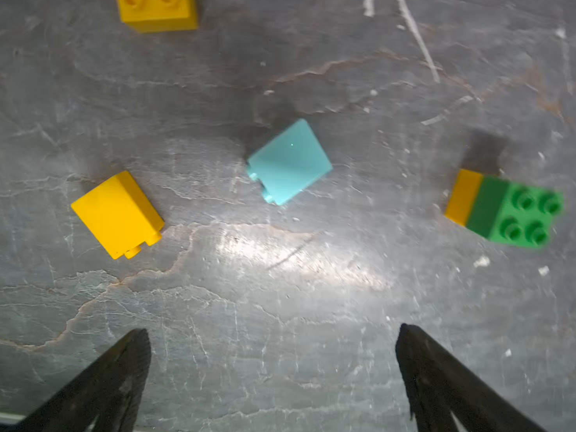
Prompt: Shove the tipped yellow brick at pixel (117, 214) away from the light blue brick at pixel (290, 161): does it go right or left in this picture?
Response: left

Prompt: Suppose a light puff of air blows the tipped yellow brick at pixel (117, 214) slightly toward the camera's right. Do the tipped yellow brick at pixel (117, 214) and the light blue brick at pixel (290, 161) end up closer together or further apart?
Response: closer together

